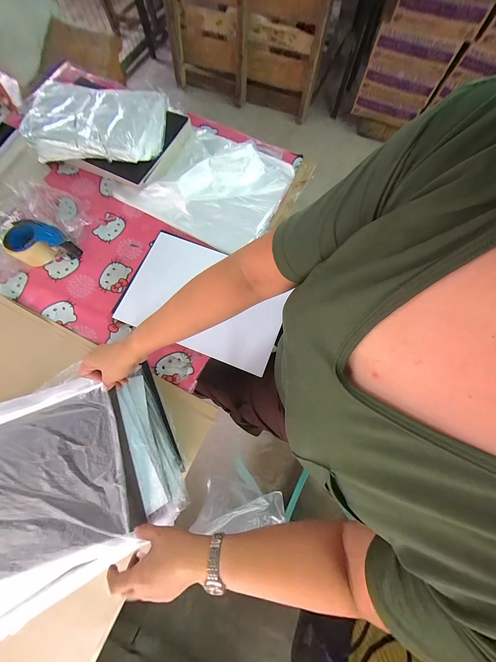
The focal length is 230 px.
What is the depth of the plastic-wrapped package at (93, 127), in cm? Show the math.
Endpoints: (20, 122), (166, 122)
True size ≈ 38.5 cm
Size in pixels = 166 - 20 = 146 px
Depth = focal length * true size / size in pixels = 230 * 38.5 / 146 = 60.7 cm
